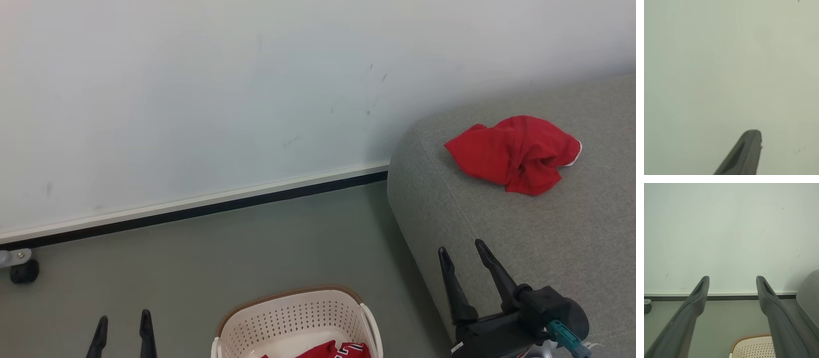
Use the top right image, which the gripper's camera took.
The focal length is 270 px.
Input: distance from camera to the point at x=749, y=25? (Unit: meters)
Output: The camera is 0.66 meters from the point at x=749, y=25.
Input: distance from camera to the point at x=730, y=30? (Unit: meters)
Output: The camera is 0.68 meters from the point at x=730, y=30.
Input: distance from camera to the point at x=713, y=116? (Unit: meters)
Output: The camera is 0.76 meters from the point at x=713, y=116.
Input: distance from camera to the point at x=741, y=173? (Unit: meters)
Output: The camera is 0.09 meters from the point at x=741, y=173.
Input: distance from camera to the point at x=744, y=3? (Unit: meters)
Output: The camera is 0.65 meters from the point at x=744, y=3.
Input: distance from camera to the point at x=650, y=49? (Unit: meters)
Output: The camera is 0.77 meters from the point at x=650, y=49.
